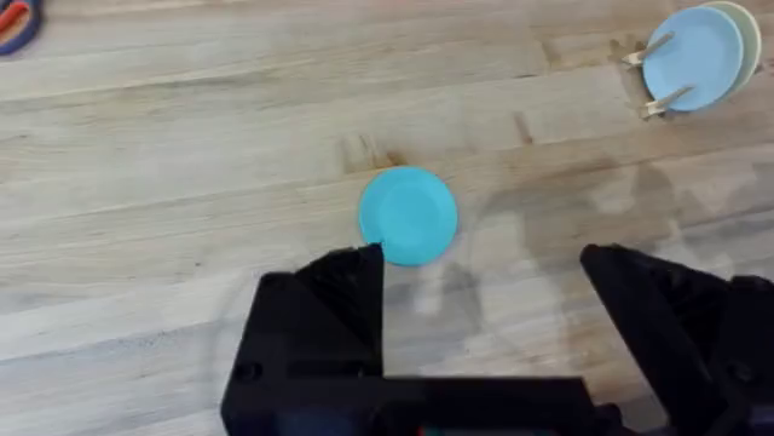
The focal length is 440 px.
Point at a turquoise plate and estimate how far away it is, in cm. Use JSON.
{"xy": [409, 214], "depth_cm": 51.2}
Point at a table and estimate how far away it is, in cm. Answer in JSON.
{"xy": [182, 144], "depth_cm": 49.8}
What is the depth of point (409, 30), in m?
0.551
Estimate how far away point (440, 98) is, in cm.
54.2
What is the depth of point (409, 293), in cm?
50.5
